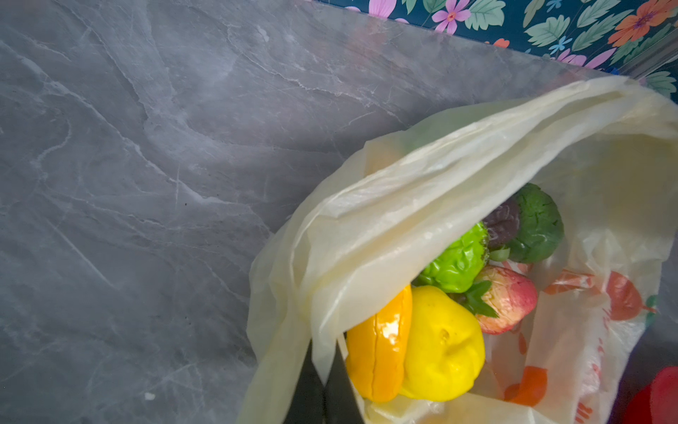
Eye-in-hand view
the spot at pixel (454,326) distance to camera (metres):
0.135
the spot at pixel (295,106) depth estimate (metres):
0.247
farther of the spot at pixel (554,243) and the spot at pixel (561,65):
spot at pixel (561,65)
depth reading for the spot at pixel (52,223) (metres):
0.160
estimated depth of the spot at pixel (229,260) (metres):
0.180
